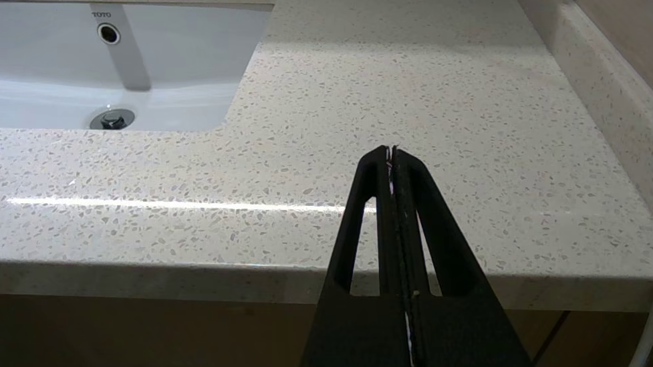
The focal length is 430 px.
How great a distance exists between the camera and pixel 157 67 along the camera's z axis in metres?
0.625

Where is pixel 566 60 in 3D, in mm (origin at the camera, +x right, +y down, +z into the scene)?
(212, -109, 362)

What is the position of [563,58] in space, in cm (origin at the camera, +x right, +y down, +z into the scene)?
(21.3, -11.2, 36.8)

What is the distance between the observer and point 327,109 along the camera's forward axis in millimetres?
352

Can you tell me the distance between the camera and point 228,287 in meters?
0.259

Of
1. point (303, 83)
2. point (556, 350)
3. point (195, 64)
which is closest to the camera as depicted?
point (556, 350)

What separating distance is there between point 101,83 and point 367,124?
490 millimetres

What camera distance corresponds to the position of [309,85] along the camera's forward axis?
38.2 cm

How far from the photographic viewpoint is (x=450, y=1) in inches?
19.70

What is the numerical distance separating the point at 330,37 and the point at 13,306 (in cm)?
35.6

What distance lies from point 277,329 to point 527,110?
9.99 inches

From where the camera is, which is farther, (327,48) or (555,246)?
(327,48)

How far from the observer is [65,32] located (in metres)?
0.615

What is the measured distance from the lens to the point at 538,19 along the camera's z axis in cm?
42.4

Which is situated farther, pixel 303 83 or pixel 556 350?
pixel 303 83

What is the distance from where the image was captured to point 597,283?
0.751 feet

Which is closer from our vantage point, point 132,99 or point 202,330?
point 202,330

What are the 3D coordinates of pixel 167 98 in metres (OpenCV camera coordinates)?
(-0.220, -0.119, 0.615)

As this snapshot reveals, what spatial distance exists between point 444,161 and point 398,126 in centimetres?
5.2

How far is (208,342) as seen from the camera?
0.334 m

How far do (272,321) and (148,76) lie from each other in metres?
0.471

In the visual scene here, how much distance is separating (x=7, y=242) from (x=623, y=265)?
1.176 ft

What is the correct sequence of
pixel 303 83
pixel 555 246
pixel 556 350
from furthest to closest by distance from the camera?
1. pixel 303 83
2. pixel 556 350
3. pixel 555 246
